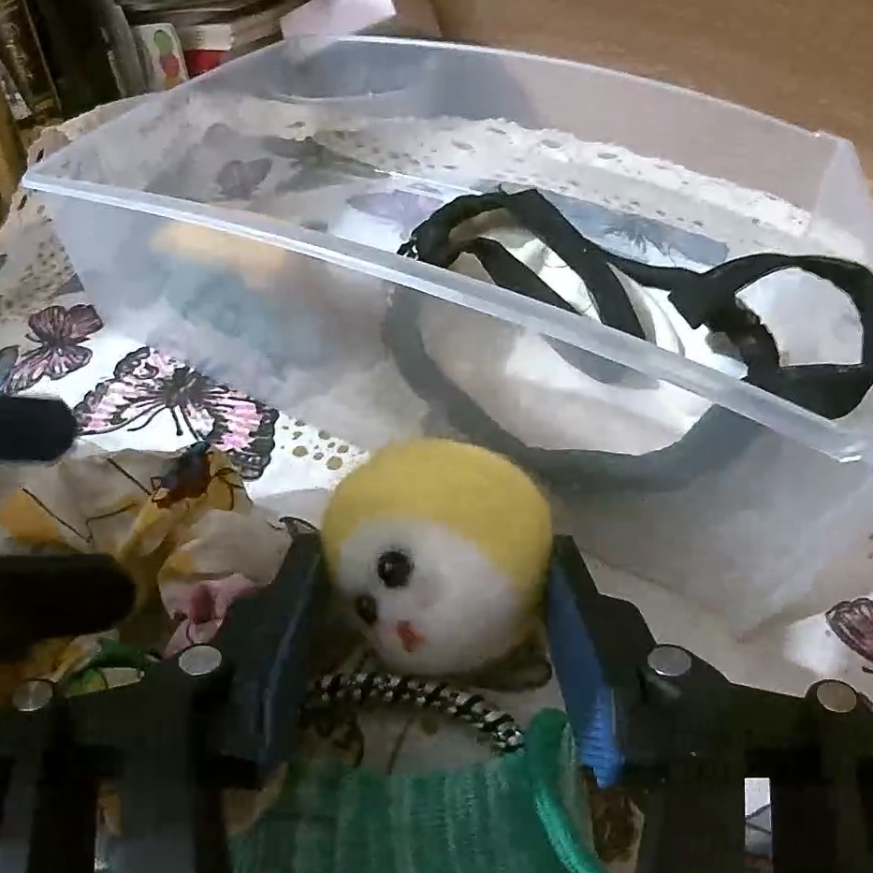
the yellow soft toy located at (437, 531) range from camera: 9.8 centimetres
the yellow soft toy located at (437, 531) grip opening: 4.2 centimetres
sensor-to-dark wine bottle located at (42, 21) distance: 20.2 centimetres
